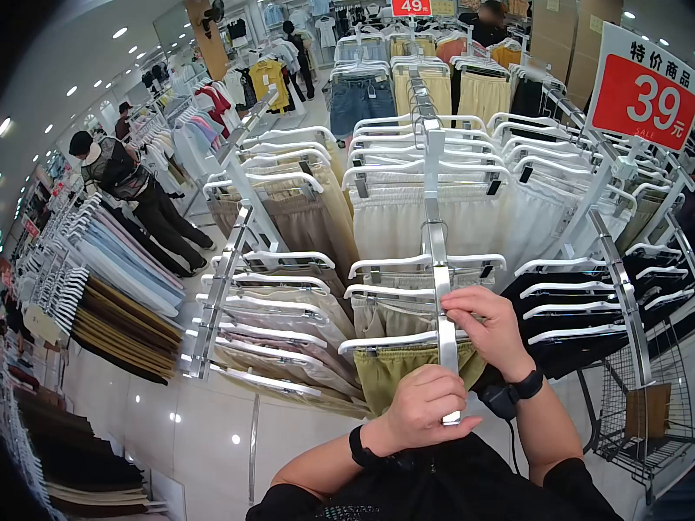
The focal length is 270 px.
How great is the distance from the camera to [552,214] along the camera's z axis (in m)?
0.519

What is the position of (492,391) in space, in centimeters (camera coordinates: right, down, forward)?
(20.3, 18.7, 30.5)

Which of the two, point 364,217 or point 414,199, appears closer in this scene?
point 414,199

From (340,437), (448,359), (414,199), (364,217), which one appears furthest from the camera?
(364,217)

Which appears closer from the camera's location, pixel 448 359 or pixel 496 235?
pixel 448 359

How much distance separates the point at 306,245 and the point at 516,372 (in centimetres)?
58.9

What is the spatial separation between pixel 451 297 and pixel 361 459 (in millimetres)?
268

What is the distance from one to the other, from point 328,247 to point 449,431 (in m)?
0.557

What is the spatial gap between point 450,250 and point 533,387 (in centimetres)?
44.3

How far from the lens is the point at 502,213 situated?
600 millimetres

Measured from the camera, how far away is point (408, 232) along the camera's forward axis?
0.644 meters

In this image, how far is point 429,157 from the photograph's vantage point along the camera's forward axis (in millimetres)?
409

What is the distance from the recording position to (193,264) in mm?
2150

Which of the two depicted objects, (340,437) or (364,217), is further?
(364,217)

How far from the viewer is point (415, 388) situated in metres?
0.278

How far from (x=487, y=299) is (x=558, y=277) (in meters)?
0.378

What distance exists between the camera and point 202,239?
7.132 feet

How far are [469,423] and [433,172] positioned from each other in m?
0.407

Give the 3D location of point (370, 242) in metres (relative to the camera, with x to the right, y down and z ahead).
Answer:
(0.059, -0.047, 0.706)

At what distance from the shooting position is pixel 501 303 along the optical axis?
0.311 m

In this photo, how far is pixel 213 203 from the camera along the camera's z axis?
678mm

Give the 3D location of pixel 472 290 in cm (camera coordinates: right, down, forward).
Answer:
(17.3, 4.2, 34.1)

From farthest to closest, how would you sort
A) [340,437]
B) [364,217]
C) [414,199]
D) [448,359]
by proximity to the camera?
[364,217] > [414,199] > [340,437] > [448,359]
